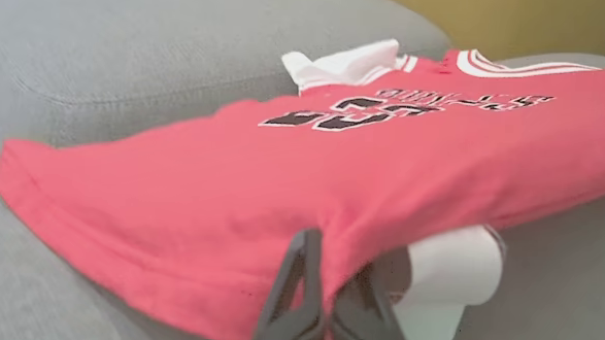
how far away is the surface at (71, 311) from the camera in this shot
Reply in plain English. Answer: I'd say 18.4 centimetres.
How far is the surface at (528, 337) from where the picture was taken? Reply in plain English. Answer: Approximately 18.8 centimetres.
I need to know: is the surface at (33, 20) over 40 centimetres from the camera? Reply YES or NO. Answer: YES
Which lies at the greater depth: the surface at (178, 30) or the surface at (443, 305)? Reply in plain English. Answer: The surface at (178, 30), by depth.
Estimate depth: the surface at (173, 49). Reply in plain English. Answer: 50.0 centimetres or so.
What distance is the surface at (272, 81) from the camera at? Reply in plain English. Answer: Close to 52.1 centimetres.
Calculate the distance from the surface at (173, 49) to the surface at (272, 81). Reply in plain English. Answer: Estimated: 10.0 centimetres.
